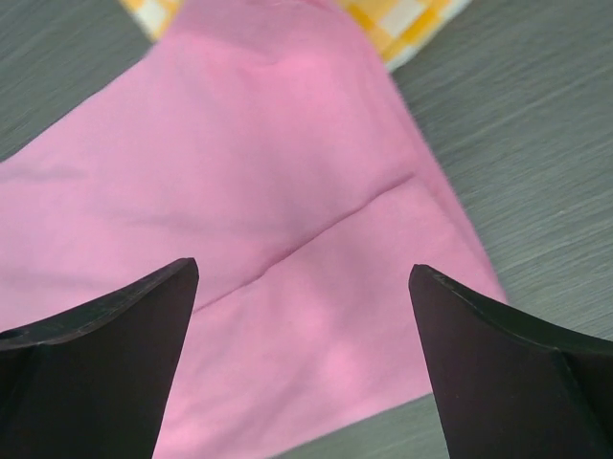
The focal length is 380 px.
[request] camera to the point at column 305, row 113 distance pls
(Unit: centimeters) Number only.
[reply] 27.0
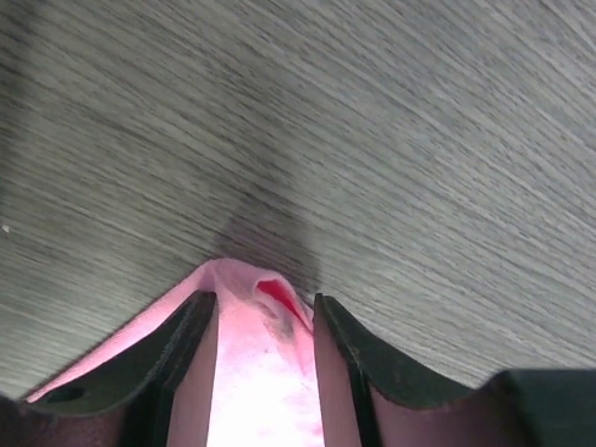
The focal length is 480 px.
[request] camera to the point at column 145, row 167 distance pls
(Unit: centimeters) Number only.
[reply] 12.8
